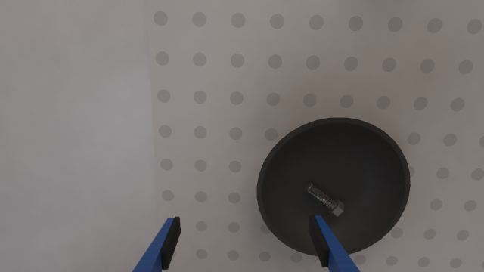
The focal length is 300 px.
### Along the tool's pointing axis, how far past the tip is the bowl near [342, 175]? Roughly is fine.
8 cm

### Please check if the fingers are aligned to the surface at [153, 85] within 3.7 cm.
no

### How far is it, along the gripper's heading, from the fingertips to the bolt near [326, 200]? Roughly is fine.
7 cm

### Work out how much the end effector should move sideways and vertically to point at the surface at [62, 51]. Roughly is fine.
11 cm to the left, 7 cm up

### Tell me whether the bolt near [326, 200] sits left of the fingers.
no

